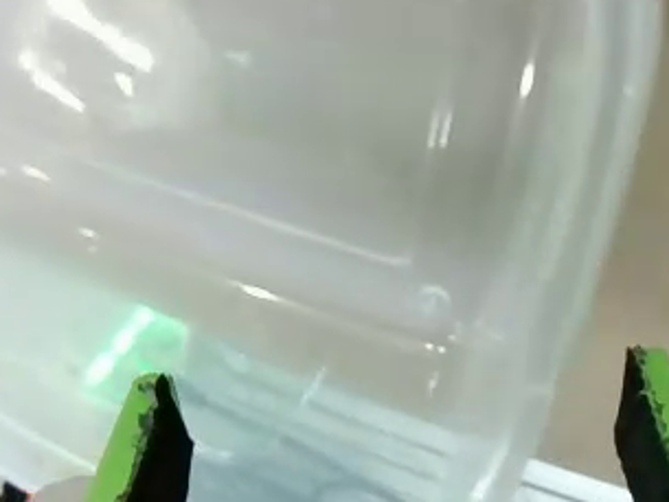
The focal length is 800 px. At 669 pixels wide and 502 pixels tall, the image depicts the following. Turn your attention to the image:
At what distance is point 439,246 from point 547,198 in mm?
36

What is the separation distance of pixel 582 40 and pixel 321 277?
111 mm

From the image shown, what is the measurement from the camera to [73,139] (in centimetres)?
26.6

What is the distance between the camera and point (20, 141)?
0.28 m

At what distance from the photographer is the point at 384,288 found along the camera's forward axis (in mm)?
234

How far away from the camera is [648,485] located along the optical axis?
0.373ft

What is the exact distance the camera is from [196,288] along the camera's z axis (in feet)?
0.87

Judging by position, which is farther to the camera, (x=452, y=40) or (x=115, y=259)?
(x=115, y=259)

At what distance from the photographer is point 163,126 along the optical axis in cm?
24.0

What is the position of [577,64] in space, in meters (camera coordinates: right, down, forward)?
(0.055, -0.042, 0.169)

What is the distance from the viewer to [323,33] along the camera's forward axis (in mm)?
195

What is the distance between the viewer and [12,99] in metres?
0.27

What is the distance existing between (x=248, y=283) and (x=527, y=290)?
92 millimetres

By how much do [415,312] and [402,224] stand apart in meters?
0.03

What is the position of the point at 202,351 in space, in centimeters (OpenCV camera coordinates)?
(-4.4, 3.4, 26.5)

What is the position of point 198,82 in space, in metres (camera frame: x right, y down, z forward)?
(-0.040, -0.048, 0.224)

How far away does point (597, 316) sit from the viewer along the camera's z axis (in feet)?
0.72

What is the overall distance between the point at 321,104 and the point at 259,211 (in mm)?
47

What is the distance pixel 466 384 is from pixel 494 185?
69 millimetres
